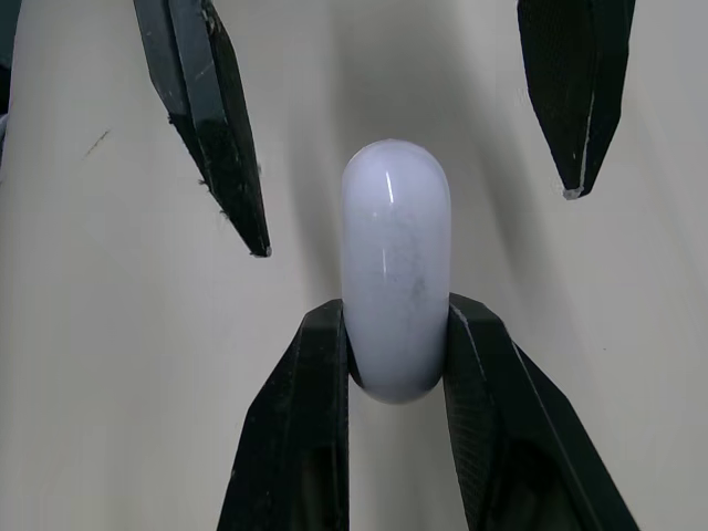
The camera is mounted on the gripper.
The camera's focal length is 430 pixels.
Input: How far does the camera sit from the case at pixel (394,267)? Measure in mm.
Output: About 75 millimeters
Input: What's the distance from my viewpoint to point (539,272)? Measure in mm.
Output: About 184 millimeters
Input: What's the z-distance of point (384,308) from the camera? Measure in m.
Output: About 0.075 meters
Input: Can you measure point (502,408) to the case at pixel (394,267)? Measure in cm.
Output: About 2.8 centimeters
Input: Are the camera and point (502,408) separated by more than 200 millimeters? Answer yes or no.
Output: No
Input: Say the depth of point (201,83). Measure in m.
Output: About 0.080 meters
